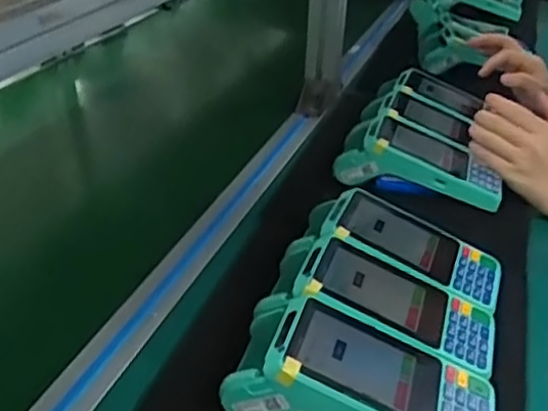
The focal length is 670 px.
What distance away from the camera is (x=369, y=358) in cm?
43.2

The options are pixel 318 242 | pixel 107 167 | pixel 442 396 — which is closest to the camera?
pixel 442 396

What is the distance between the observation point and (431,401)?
419mm

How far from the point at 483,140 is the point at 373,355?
0.310 m

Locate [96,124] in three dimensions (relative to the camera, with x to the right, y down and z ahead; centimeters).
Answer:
(-30.7, -14.1, 115.1)

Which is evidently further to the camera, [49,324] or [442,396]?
[49,324]

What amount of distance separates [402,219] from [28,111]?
698 mm

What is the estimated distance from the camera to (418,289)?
506 mm

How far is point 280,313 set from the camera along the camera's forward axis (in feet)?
1.544

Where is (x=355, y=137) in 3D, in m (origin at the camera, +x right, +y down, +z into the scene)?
(0.086, -0.072, 0.705)

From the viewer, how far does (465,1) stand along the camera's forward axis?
1.175 m

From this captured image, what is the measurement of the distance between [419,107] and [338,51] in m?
0.169

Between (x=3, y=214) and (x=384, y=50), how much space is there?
689mm

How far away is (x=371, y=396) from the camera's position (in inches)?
16.01

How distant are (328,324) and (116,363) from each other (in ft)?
0.563

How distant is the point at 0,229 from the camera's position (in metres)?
1.128

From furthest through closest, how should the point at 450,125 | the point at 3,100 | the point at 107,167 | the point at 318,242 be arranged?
1. the point at 107,167
2. the point at 3,100
3. the point at 450,125
4. the point at 318,242

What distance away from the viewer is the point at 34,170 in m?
1.110

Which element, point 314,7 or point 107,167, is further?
point 107,167

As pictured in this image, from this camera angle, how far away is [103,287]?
1.218m

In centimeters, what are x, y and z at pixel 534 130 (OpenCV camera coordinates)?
(25.3, -7.3, 64.7)

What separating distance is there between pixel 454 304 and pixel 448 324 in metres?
0.025

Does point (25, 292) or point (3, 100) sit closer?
point (3, 100)
